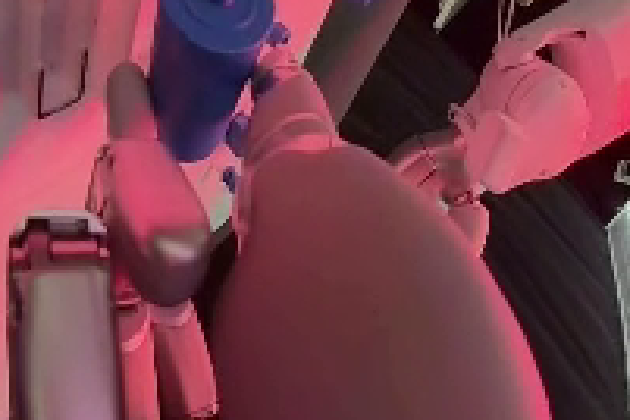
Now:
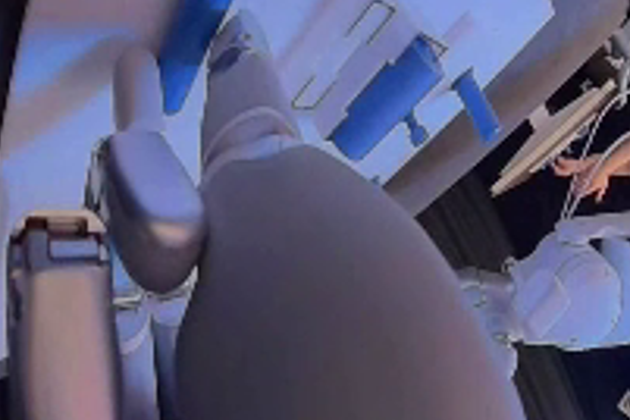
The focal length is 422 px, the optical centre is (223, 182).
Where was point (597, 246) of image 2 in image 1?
[546, 55]
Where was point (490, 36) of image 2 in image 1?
out of view
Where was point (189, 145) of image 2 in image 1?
out of view
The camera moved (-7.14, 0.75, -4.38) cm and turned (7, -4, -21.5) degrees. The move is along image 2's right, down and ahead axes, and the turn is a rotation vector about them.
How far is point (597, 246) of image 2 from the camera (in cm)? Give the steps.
In image 1: (546, 55)
Lens distortion: too large to triangulate
Depth: about 33.2 cm
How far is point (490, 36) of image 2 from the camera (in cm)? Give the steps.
In image 1: out of view, so can't triangulate
Depth: about 25.9 cm
